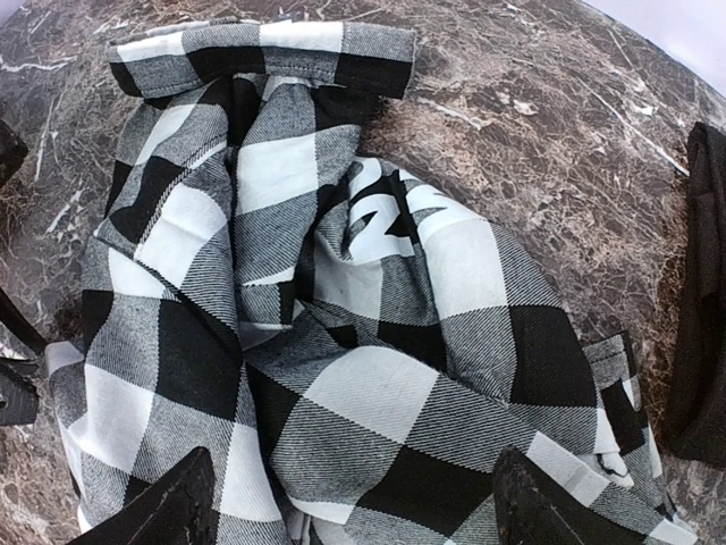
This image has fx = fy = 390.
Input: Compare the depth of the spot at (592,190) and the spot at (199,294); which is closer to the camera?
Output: spot at (199,294)
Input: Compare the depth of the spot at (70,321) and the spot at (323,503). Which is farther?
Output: spot at (70,321)
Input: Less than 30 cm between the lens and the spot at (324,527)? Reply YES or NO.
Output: YES.
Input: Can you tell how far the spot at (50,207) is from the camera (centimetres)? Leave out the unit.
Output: 21.6
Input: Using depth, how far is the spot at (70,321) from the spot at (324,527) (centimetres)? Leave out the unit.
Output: 18.6
